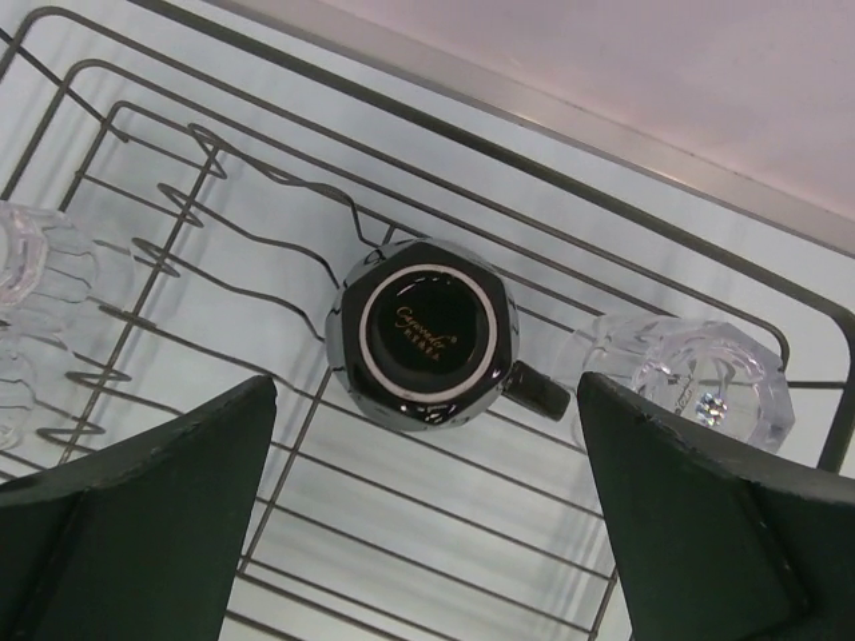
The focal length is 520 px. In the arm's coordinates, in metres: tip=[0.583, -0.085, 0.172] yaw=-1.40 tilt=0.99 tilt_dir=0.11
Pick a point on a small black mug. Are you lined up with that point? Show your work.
Small black mug: pixel (424, 334)
Spot straight below the gripper: (420, 385)
Gap right in the image ≈ 0.002 m
Gap up in the image ≈ 0.017 m
Image right, in the arm's axes = (cos(yaw), sin(yaw)) = (cos(-1.40), sin(-1.40)) = (0.170, -0.985)
Image up, in the arm's axes = (-sin(yaw), cos(yaw)) = (0.985, 0.170)
Move = gap right × image right + gap up × image up = 0.002 × (0.170, -0.985) + 0.017 × (0.985, 0.170) = (0.017, 0.001) m
Goal = tip + move = (0.583, -0.085) + (0.017, 0.001) = (0.600, -0.084) m
Distance to move = √(0.017² + 0.001²) = 0.017 m
Lined up (within 0.02 m)? 0.017 < 0.02, so yes
